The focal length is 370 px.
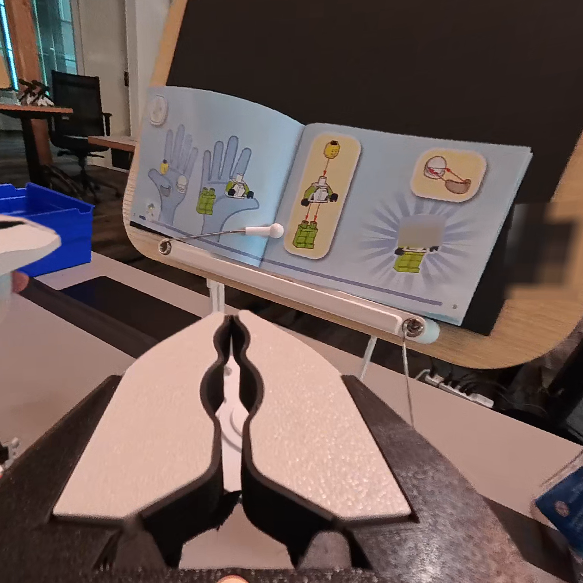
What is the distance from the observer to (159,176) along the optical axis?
11.70 inches

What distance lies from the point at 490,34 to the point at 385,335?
0.593 ft

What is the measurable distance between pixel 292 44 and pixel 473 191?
0.536 ft

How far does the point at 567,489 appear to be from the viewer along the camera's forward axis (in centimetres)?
31.8

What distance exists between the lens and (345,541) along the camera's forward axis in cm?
5.7

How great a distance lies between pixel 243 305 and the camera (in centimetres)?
215.8

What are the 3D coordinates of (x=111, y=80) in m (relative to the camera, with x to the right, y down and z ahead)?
(-2.409, -2.729, 4.966)

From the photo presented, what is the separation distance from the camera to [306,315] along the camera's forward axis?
2.172 meters

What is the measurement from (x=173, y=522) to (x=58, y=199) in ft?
2.500

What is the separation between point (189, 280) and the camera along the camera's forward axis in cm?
234.3

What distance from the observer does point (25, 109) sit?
261.2 centimetres

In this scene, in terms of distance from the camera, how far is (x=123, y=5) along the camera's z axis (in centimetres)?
460.5

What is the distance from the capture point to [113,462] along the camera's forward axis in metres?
0.064

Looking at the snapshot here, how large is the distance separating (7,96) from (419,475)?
439.0 centimetres

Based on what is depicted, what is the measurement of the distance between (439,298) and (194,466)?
200mm

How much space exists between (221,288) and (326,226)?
0.415 feet

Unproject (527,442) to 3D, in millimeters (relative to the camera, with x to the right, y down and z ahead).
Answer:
(248, 166, 429)

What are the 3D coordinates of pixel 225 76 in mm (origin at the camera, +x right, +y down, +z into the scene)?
(-55, -163, 307)
